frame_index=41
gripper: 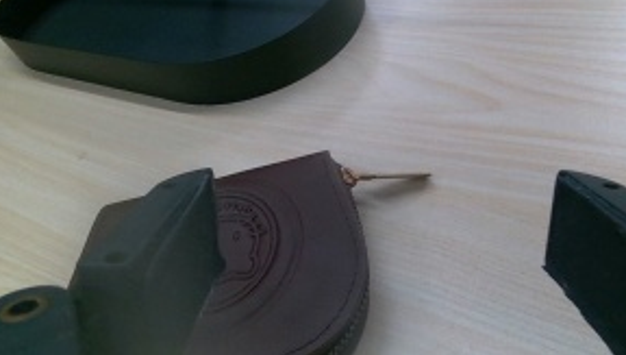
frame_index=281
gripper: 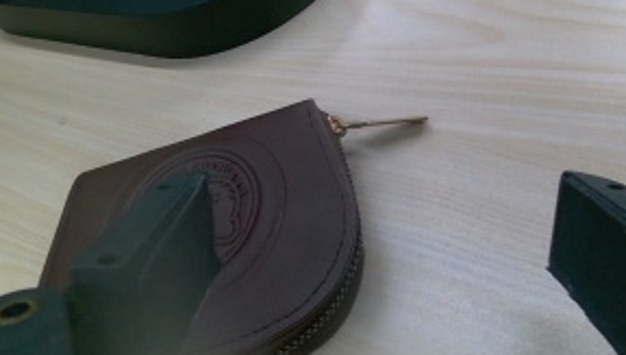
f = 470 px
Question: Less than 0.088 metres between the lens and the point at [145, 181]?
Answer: No

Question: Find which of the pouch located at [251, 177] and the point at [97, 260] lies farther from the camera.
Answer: pouch located at [251, 177]

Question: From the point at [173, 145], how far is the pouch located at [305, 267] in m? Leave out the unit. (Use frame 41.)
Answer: 0.13

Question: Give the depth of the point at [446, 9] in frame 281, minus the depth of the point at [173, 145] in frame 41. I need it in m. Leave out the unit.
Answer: -0.05

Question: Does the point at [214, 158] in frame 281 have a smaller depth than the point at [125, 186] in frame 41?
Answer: Yes

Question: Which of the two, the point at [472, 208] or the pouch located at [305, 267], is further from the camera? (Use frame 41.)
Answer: point at [472, 208]

